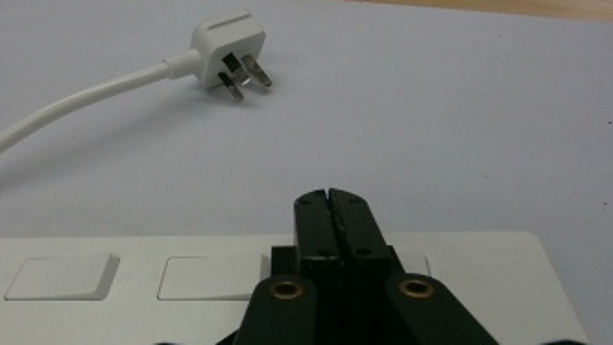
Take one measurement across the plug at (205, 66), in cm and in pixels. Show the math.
Real size ≈ 5.0 cm
Edge pixels: (174, 77), (261, 48)
Apparent size = √((261 − 174)² + (77 − 48)²) = 92 px
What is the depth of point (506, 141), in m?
0.182
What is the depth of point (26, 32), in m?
0.291
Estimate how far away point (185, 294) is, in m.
0.108
